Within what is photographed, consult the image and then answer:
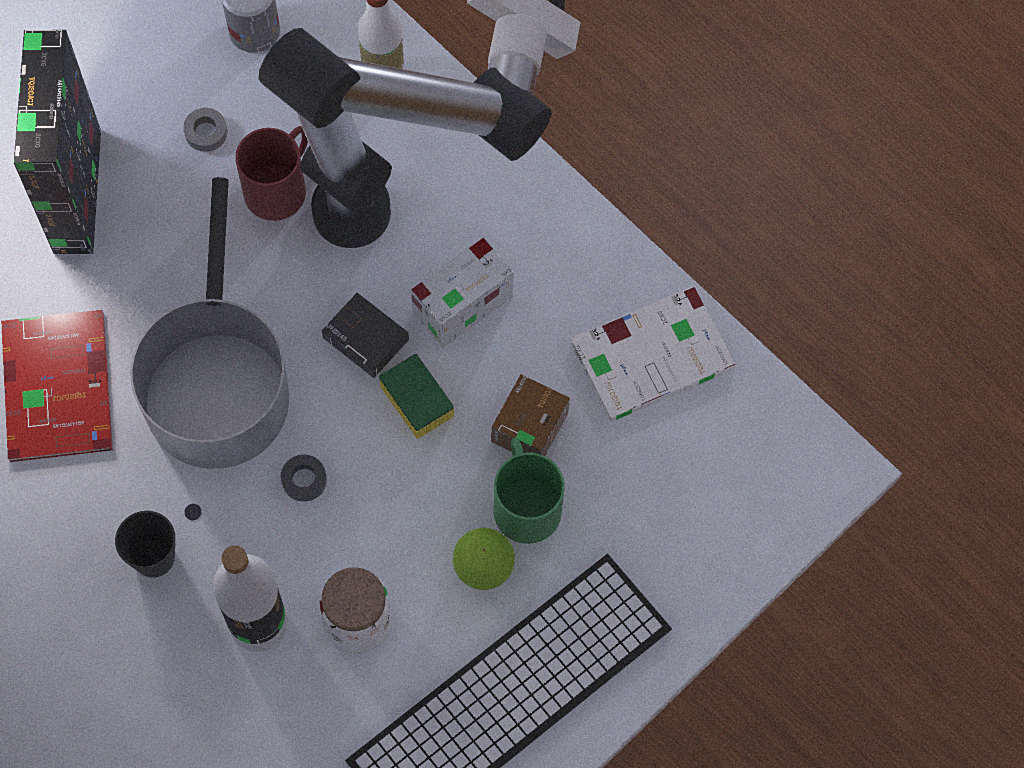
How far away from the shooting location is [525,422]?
2.889 m

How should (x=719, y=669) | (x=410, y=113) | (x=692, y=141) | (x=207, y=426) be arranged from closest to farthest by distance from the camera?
(x=410, y=113) < (x=207, y=426) < (x=719, y=669) < (x=692, y=141)

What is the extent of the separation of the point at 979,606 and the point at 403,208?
1.347 meters

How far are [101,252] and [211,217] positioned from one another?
21.3cm

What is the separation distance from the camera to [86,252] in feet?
9.933

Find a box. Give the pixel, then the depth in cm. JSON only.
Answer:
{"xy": [365, 335], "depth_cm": 296.4}

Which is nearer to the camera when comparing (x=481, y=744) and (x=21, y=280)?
(x=481, y=744)

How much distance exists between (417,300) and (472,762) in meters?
0.618

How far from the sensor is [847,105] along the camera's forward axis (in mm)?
4118

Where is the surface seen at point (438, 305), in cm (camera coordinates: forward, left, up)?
(292.2, 9.8, 10.5)

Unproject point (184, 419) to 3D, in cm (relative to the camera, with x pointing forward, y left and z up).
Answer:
(294.4, 44.0, -4.8)

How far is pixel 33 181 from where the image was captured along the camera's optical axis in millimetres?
2820

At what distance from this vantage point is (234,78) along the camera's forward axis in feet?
10.281

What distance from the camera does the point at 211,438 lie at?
2.935 metres

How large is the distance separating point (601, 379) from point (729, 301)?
1057 mm

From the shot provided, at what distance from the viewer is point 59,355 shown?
2965 mm

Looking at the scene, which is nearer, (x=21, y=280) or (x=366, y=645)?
(x=366, y=645)

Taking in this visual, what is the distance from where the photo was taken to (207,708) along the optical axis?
280.9 cm
